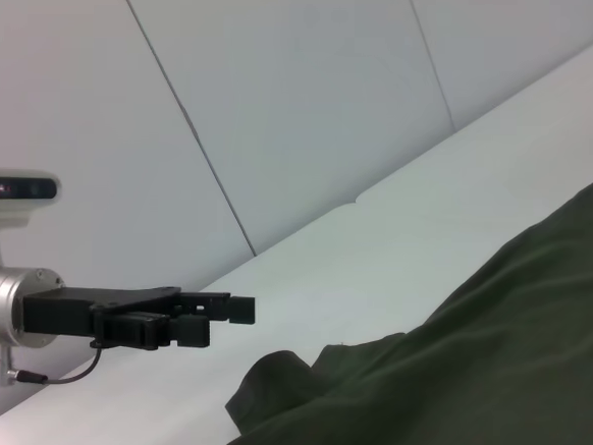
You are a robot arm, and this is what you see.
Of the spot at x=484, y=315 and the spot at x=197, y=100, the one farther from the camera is the spot at x=197, y=100.
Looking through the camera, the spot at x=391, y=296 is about 0.600 metres away.
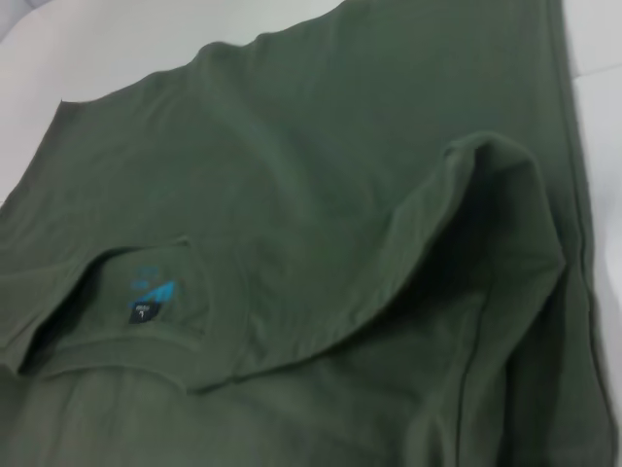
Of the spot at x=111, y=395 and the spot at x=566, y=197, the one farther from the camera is the spot at x=111, y=395.
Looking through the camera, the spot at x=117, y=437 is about 0.315 metres away.
